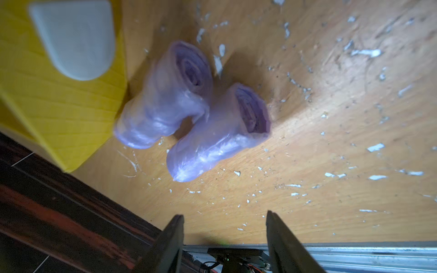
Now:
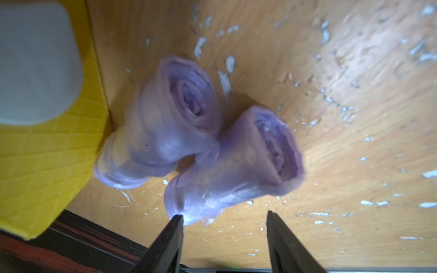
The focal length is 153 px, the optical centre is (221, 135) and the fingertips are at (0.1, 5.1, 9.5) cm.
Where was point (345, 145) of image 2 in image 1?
[308, 121]
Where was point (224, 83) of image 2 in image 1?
[218, 65]
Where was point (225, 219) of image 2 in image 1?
[217, 190]
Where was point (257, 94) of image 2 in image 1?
[241, 74]
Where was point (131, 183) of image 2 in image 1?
[142, 141]
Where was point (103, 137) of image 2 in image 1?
[122, 104]
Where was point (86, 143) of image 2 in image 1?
[109, 107]
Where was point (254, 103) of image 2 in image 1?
[238, 81]
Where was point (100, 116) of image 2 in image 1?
[121, 87]
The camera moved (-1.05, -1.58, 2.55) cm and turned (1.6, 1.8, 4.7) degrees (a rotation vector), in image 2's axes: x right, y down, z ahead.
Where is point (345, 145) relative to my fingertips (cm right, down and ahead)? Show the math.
Same point in image 1: (308, 121)
Lens distortion: small
Corrected for the turn = (308, 121) rotated by (-1.6, -1.8, -4.7) degrees = (300, 119)
Parallax in x = 300 − 345 = -45 px
Pixels from centre = 300 − 221 = 79 px
Depth = (focal length × move right − pixels from centre × move ahead) ÷ parallax = (153 × (-1.05) − 79 × 2.55) ÷ (-45) = (-160.65 − 201.45) ÷ (-45) = -362.1 ÷ (-45) = 8.0 cm
Right of the camera = (x − centre x) × depth ÷ focal length = (345 − 221) × 8.0 ÷ 153 = 6.5 cm
Down from the camera = (y − centre y) × depth ÷ focal length = (145 − 135) × 8.0 ÷ 153 = 0.5 cm
From the fingertips = (right, down, depth) − fingertips = (6.5, 0.5, 8.0) − (0.1, 5.1, 9.5) = (6.4, -4.6, -1.5) cm
Between the fingers? no
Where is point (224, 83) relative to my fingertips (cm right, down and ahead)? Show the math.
Same point in image 1: (218, 65)
Lens distortion: small
Corrected for the turn = (218, 65) rotated by (-1.6, -1.8, -4.7) degrees = (208, 71)
Parallax in x = 208 − 224 = -16 px
Pixels from centre = 208 − 221 = -13 px
Depth = (focal length × move right − pixels from centre × move ahead) ÷ parallax = (153 × (-1.05) − (-13) × 2.55) ÷ (-16) = (-160.65 − (-33.15)) ÷ (-16) = -127.5 ÷ (-16) = 8.0 cm
Right of the camera ≈ 0.2 cm
Down from the camera ≈ -2.5 cm
From the fingertips = (right, down, depth) − fingertips = (0.2, -2.5, 8.0) − (0.1, 5.1, 9.5) = (0.1, -7.6, -1.5) cm
Between the fingers? no
